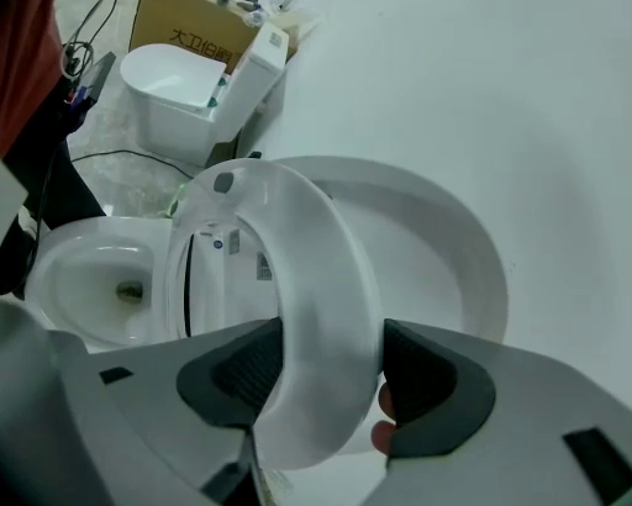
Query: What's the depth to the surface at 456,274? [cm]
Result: That's 15.2cm.
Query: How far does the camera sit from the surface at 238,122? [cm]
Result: About 63.5cm.
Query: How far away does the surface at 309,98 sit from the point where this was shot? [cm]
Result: Estimated at 46.7cm.
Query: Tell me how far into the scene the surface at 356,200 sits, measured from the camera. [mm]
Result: About 224mm.
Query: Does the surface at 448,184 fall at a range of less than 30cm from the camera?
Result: Yes.
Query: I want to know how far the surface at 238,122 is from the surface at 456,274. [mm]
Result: 867mm or so.
